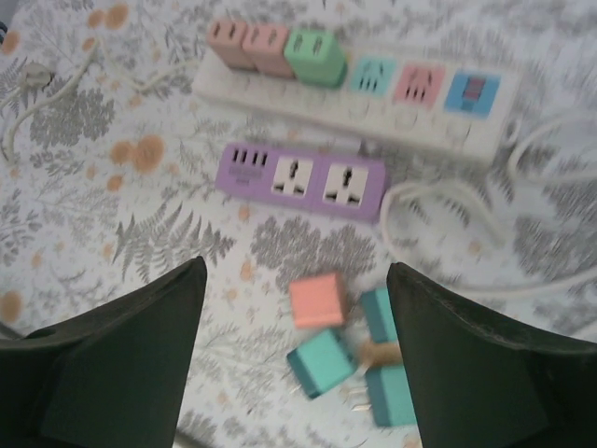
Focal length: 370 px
- A vertical partition drawn in the image halfway between the white socket strip @ (438, 106) and the teal plug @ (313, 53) splits the picture in two. Which part holds the white socket strip @ (438, 106): left or right?
- Right.
- Which way would a fan aimed from the white socket strip @ (438, 106) at the teal plug push the air, right or left as seen by the camera?
- Left.
